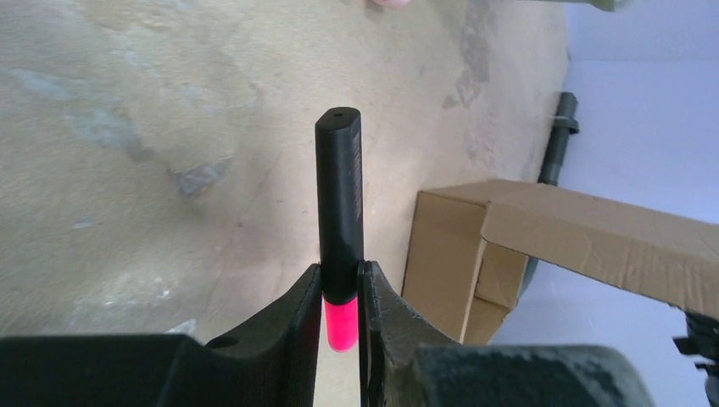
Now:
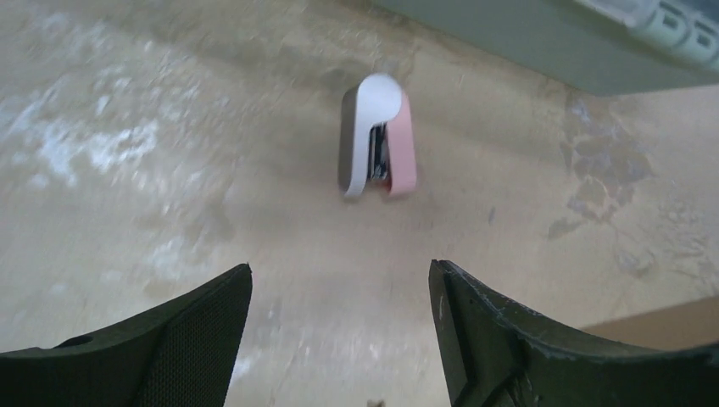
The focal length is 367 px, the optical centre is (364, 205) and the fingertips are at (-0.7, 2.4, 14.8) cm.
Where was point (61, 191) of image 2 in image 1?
out of view
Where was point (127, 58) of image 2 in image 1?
out of view
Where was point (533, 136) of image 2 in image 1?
[452, 11]
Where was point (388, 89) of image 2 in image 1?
out of view
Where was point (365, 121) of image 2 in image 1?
out of view
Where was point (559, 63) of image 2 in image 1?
out of view
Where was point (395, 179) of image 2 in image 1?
out of view
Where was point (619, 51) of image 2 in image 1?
out of view
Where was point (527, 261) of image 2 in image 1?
[431, 123]
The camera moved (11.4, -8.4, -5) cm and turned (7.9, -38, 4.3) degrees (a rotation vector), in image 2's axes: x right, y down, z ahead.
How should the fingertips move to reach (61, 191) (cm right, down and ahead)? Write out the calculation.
In image 1: out of view, so can't triangulate
Depth: about 17.6 cm
Right of the camera: about -14.7 cm
Down from the camera: about -0.7 cm
From the fingertips = (right, down, depth) - fingertips = (-14.7, -0.7, 17.6) - (-0.7, 2.4, 14.8) = (-14.0, -3.1, 2.8) cm
Between the fingers? no
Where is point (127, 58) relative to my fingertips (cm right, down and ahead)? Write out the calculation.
In image 1: out of view, so can't triangulate
Depth: about 18.0 cm
Right of the camera: about -11.8 cm
Down from the camera: about -7.3 cm
From the fingertips = (right, down, depth) - fingertips = (-11.8, -7.3, 18.0) - (-0.7, 2.4, 14.8) = (-11.1, -9.7, 3.2) cm
Between the fingers? no
